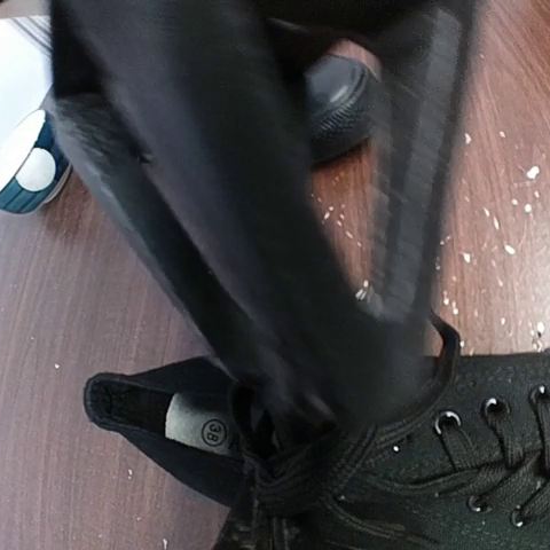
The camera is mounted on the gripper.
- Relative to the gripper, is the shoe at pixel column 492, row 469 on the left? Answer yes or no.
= No
